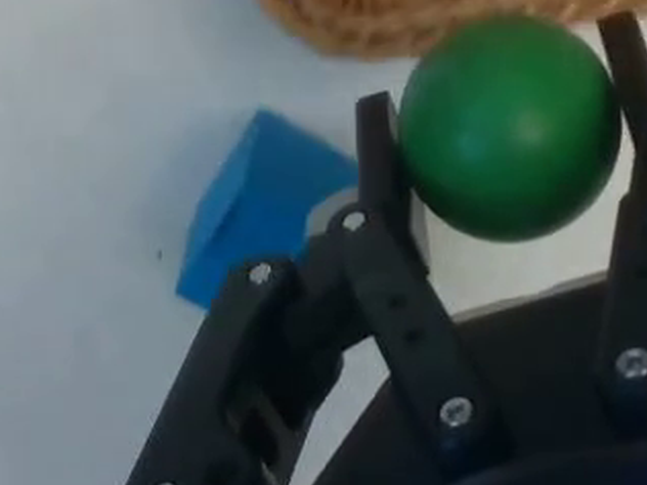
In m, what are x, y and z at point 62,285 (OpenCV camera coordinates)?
(-0.097, 0.016, 0.466)

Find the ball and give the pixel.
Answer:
[508, 127]

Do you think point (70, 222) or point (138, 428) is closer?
point (70, 222)

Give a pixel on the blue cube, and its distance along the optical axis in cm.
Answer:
(250, 205), 38.0 cm

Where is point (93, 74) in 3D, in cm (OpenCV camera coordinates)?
(-7.6, -5.5, 41.8)

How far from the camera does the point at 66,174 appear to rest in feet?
1.443

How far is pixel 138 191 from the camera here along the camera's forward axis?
0.441 metres

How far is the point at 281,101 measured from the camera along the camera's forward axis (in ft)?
1.371

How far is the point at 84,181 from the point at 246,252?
82 mm

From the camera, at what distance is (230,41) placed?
1.338ft

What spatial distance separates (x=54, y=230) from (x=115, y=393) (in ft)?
0.255

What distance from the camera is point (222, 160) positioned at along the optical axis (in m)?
0.432

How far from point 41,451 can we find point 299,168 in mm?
190

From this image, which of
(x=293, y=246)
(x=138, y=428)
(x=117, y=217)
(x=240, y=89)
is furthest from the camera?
(x=138, y=428)

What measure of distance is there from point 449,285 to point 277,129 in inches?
3.56

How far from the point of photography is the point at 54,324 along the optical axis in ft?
1.564

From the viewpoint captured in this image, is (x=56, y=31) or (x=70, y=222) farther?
(x=70, y=222)

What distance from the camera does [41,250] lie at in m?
0.458

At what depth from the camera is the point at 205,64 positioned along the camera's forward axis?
41.2 centimetres
